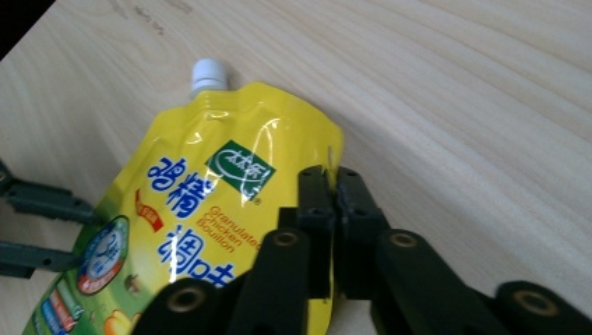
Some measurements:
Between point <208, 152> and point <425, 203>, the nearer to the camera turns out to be point <425, 203>.
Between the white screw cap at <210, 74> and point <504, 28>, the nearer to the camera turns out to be point <504, 28>.
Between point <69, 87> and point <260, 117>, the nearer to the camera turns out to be point <260, 117>.
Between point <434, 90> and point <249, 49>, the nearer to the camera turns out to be point <434, 90>.
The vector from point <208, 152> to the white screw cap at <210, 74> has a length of 47 millimetres.
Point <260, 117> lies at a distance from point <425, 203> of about 88 millimetres.
